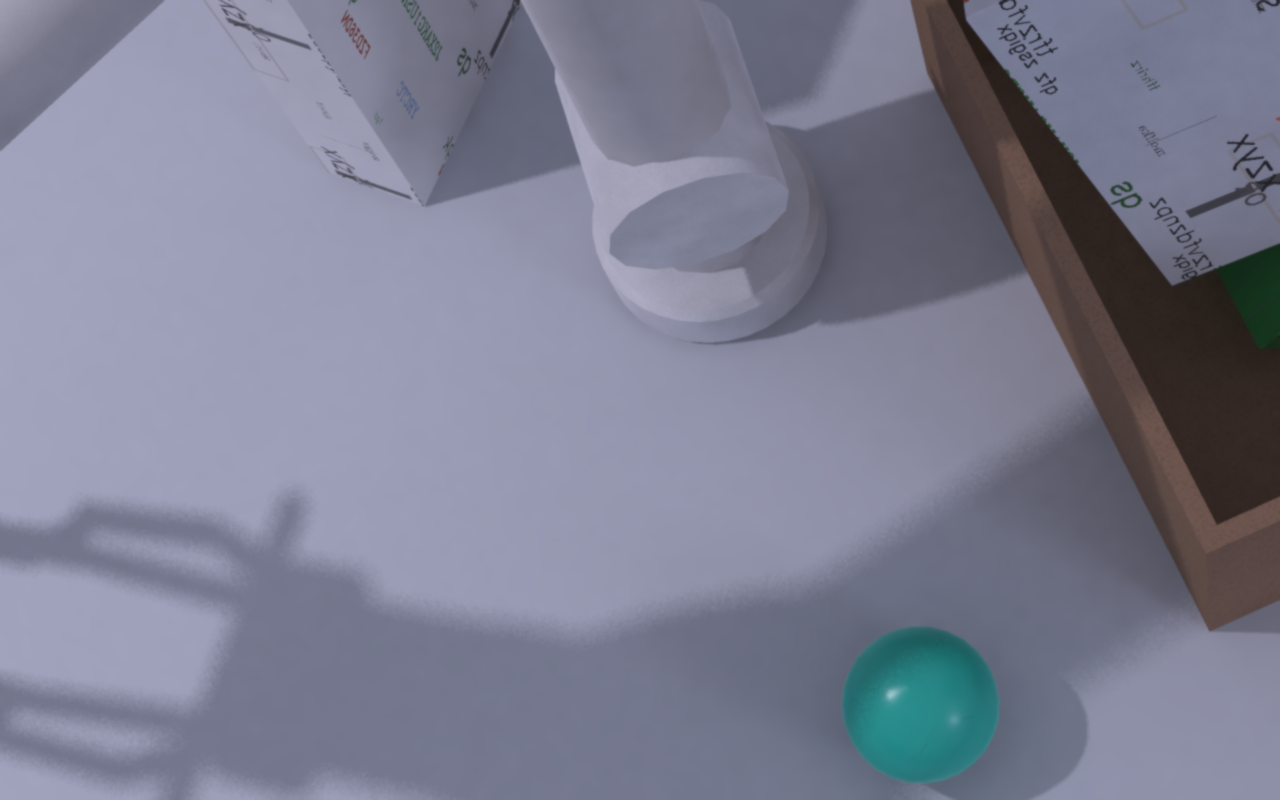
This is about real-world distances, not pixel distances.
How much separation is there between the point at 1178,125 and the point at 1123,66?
0.043 meters

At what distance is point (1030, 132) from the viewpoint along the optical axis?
1.349 m

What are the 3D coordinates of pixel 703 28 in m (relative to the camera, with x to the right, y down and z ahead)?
(0.026, -0.150, 1.171)

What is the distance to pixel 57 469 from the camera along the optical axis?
1392mm

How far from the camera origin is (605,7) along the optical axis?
42.51 inches

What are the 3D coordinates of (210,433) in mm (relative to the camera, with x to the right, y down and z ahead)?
(-204, 16, 1382)

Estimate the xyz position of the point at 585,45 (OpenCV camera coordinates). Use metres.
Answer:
(-0.021, -0.135, 1.107)

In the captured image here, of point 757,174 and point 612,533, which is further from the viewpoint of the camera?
point 612,533

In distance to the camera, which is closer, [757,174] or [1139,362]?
[757,174]

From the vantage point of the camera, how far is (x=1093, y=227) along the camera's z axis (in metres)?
1.327

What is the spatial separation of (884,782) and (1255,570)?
188mm

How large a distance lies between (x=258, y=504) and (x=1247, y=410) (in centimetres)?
45.7

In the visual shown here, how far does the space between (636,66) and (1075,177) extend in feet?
0.959

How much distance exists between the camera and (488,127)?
1.408m

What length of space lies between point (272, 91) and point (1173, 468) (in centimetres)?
44.8

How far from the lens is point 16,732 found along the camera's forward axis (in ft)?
4.431

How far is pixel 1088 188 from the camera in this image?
133.4cm

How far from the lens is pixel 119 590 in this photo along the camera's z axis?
4.476 feet

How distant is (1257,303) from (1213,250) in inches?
1.83

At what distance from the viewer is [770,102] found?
138.3cm
